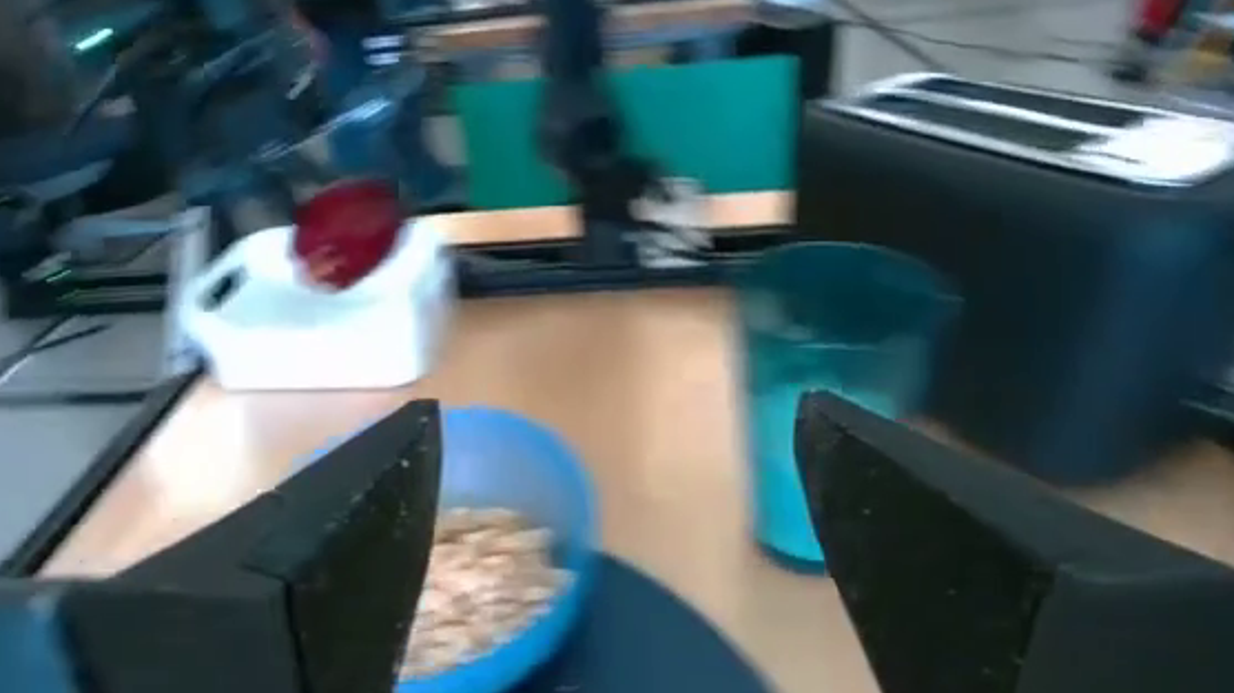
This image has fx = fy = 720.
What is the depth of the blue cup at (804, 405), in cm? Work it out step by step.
Actual span ~ 16.1 cm
Edge pixels: (755, 534), (866, 247)
Span in pixels = sqrt((866 - 755)**2 + (534 - 247)**2) = 308 px
Distance from the camera = focal length * actual span / span in pixels = 720 * 16.1 / 308 = 37.6 cm
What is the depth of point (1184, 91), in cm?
290.6
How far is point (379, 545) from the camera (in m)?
0.079
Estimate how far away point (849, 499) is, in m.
0.089
